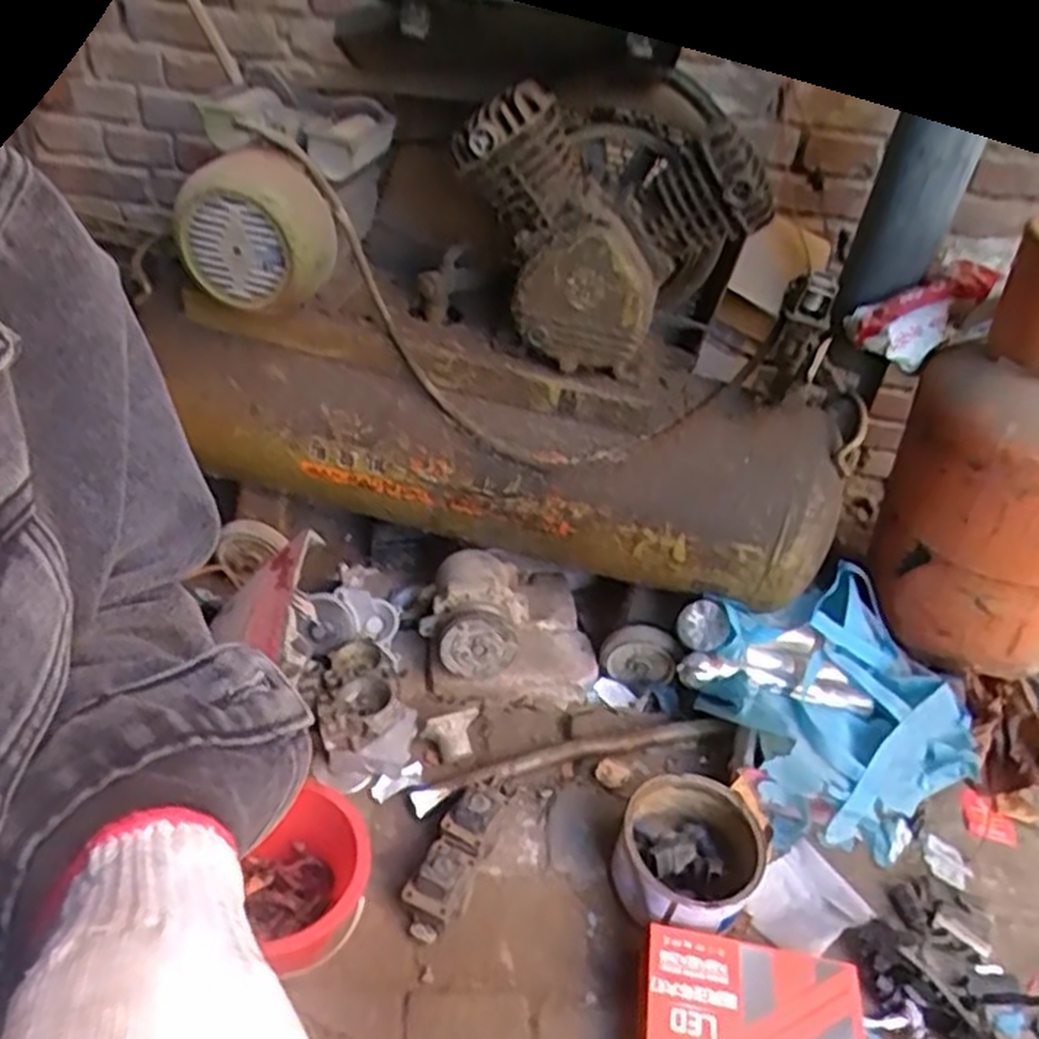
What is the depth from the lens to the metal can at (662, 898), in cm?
93.6
